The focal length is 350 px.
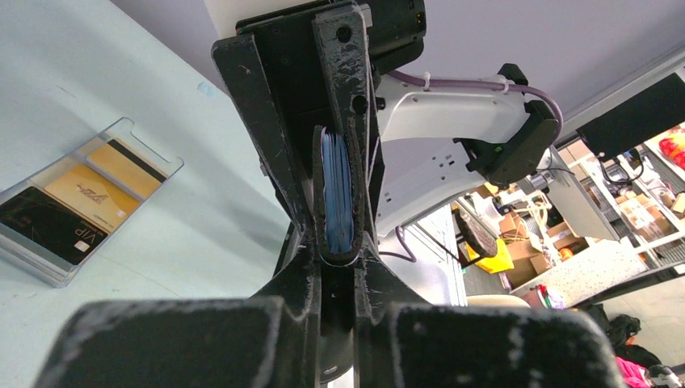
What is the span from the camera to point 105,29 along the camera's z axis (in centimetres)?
58.4

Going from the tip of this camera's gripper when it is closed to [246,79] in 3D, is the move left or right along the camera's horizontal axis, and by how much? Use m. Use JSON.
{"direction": "left", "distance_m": 0.045}

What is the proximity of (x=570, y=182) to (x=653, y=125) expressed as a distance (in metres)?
0.208

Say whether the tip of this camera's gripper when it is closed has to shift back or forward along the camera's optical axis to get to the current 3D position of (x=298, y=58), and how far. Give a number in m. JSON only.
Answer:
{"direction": "forward", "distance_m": 0.025}

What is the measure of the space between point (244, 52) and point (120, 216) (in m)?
0.367

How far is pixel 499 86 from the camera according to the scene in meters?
0.370

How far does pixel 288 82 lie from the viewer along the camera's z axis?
7.11 inches

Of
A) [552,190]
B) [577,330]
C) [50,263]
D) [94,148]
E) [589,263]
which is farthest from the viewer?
[589,263]

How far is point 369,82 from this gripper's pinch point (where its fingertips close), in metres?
0.078

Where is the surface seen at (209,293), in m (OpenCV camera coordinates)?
(-0.185, 0.136, 0.473)

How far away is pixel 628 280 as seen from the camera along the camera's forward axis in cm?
353.5

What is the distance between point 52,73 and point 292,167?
0.508 m

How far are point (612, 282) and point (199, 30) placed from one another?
4.222 m

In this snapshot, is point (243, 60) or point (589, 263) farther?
point (589, 263)

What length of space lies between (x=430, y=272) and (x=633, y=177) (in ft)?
12.665

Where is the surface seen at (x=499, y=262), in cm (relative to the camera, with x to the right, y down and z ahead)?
(143.0, 62.7, 320.4)

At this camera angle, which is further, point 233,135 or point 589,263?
point 589,263

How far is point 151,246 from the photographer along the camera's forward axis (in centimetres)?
45.1

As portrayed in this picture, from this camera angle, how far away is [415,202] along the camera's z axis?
1.602 ft

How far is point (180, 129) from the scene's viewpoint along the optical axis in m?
0.589

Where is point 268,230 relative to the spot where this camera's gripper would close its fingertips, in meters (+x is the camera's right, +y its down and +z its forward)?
(-0.133, 0.045, 0.463)

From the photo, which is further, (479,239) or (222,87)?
(479,239)

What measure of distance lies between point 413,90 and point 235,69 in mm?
209

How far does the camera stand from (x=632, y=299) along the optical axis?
12.091 feet

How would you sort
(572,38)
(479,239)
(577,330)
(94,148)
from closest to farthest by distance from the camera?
(577,330) → (94,148) → (572,38) → (479,239)

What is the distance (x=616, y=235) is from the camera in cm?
90.4

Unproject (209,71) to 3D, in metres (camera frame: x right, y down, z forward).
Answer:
(-0.284, -0.257, 0.724)
